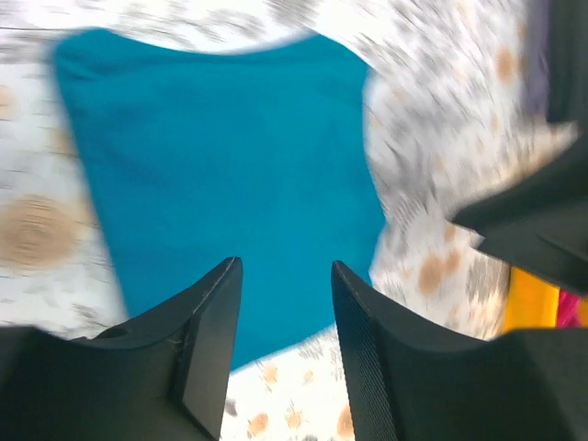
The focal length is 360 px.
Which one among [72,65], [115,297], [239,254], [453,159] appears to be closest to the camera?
[72,65]

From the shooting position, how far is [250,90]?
0.246 metres

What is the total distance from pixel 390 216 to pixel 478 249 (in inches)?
5.45

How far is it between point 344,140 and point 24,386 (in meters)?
0.288

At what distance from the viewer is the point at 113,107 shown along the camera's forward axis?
205 millimetres

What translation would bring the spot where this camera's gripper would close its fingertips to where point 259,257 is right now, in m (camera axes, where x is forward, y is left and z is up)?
(0.120, 0.019, -0.007)

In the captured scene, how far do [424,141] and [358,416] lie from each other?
1.071 ft

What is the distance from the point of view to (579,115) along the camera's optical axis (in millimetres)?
426

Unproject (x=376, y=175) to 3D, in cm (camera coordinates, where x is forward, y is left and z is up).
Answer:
(33.2, -8.2, 4.5)

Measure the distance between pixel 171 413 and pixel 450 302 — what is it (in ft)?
1.411

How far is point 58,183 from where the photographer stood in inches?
7.73

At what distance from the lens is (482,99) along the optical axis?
410mm

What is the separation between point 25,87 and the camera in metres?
0.183

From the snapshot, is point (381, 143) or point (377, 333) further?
point (381, 143)

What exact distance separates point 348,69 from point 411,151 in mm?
108

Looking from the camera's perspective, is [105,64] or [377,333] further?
[105,64]

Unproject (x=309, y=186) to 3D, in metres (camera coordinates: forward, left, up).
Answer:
(0.282, -0.017, 0.030)

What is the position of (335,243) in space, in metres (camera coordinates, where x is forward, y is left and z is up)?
(0.306, -0.042, -0.016)

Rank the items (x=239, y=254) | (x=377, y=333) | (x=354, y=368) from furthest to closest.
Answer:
(x=239, y=254), (x=354, y=368), (x=377, y=333)

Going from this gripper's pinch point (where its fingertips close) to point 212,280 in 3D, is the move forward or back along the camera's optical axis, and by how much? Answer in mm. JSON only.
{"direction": "back", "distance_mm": 35}

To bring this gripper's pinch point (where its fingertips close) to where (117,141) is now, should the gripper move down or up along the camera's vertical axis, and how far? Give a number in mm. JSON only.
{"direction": "up", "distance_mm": 66}

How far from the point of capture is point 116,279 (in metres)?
0.220

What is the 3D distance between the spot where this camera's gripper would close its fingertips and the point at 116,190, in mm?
123

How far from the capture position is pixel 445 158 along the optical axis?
0.387 meters

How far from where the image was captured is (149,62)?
21.2 centimetres

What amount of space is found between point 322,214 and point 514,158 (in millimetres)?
330

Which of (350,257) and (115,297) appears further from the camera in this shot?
(350,257)
